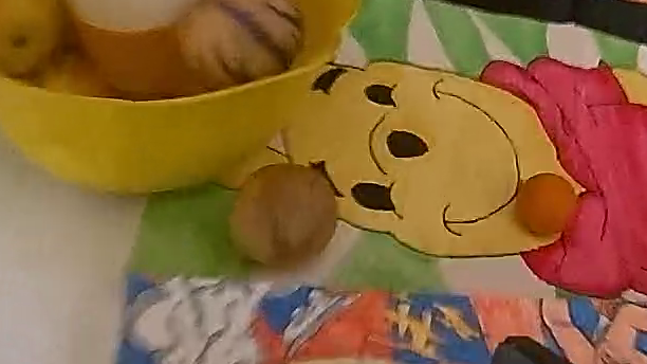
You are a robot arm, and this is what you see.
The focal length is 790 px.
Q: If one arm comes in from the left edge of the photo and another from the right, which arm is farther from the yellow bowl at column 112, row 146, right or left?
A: Right.
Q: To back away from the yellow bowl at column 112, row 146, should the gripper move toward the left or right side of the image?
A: Right.
